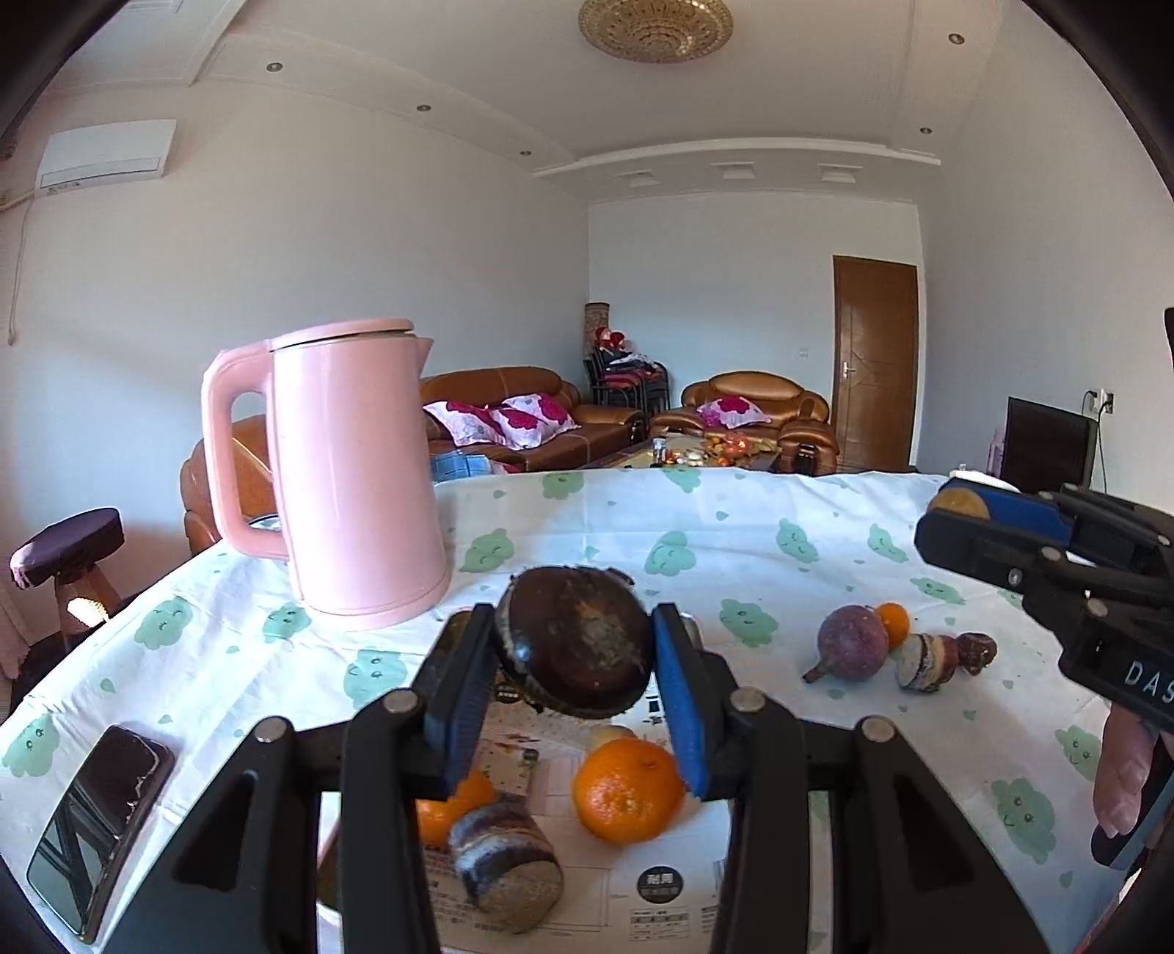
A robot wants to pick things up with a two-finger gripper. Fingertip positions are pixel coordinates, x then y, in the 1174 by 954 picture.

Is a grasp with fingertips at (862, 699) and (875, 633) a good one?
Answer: Yes

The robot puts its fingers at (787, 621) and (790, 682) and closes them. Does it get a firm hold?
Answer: No

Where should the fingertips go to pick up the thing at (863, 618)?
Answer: [[817, 678], [890, 650]]

